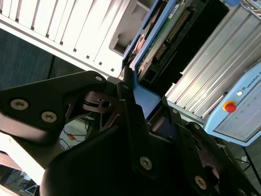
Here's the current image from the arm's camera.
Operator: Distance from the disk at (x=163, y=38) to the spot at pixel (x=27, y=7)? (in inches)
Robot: about 17.0 inches
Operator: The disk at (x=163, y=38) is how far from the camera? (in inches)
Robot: about 5.0 inches
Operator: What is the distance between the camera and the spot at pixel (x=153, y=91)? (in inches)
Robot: about 5.5 inches
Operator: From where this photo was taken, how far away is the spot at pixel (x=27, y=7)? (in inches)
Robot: about 15.7 inches
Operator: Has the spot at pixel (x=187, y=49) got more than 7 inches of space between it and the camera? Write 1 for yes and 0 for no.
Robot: 0
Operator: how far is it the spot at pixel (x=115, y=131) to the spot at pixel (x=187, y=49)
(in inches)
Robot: about 3.3 inches
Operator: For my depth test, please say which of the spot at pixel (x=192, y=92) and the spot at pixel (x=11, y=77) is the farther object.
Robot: the spot at pixel (x=11, y=77)
